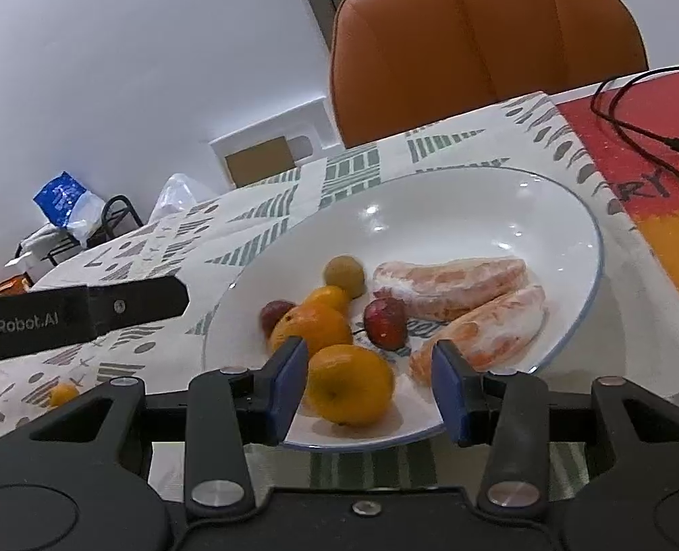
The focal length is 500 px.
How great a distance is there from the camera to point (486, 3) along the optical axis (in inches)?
25.88

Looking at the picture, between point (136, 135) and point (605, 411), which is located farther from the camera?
point (136, 135)

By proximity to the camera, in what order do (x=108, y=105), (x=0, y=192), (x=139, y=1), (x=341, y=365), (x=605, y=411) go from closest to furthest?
(x=605, y=411), (x=341, y=365), (x=139, y=1), (x=108, y=105), (x=0, y=192)

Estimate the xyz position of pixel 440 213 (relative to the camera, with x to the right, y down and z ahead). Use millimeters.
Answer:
(62, -38, 303)

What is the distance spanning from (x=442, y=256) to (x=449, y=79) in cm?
49.6

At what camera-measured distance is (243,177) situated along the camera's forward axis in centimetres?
179.9

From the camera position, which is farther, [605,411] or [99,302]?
[99,302]

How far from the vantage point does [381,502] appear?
0.194ft

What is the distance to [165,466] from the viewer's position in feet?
0.80

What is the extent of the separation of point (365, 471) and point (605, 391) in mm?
141

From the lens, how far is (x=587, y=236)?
209mm

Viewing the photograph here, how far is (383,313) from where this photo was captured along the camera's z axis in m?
0.24

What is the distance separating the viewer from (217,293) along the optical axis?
1.217ft

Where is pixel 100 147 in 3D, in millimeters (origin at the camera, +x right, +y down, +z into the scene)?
(-976, -497, 1832)

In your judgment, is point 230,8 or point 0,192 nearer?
point 230,8

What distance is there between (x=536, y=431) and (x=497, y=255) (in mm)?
204

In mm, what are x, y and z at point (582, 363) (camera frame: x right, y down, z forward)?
(103, 40, 197)

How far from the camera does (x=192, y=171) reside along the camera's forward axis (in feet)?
6.11

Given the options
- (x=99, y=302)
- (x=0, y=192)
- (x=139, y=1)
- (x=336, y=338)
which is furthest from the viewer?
(x=0, y=192)

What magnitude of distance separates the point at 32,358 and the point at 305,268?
30.2cm

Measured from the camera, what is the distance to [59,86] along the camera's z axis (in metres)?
1.69

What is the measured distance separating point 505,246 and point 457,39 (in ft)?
1.78

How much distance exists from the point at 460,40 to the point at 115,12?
144.0cm
